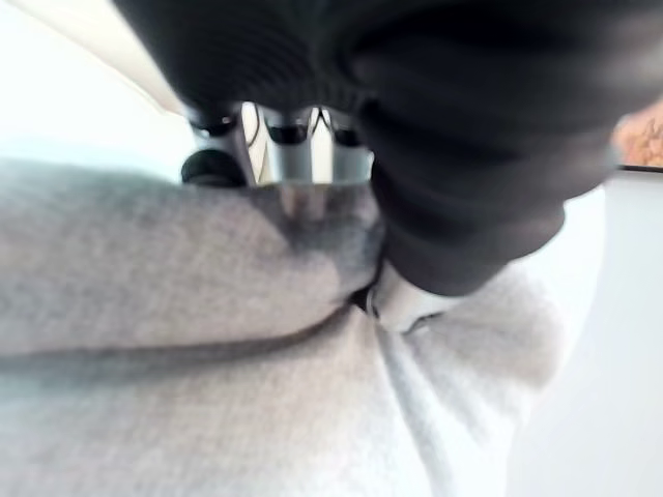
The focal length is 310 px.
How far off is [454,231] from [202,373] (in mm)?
76

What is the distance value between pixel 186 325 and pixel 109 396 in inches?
0.95

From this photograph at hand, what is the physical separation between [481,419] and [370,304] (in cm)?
5.5

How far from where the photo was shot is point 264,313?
0.299ft

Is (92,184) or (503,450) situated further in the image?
(503,450)

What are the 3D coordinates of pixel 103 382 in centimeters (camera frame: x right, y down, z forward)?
(-6.0, 3.2, 8.0)

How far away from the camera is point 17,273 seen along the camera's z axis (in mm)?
71

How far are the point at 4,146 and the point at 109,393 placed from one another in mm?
304

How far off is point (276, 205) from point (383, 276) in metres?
0.039

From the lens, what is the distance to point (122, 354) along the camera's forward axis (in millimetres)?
83

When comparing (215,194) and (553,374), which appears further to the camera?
(553,374)

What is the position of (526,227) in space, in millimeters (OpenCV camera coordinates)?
(38, -6, 63)

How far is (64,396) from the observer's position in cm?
7.6

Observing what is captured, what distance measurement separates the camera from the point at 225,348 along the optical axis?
0.300 feet

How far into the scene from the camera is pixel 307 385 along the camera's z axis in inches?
3.69

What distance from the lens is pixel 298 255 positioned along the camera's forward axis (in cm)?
9.0

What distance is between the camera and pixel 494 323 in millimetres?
106

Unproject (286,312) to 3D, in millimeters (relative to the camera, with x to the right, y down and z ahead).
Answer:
(-16, 16, 93)

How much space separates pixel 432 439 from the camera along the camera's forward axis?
0.332 ft

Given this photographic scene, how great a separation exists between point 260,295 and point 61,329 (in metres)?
0.047

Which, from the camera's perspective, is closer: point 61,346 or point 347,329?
point 61,346
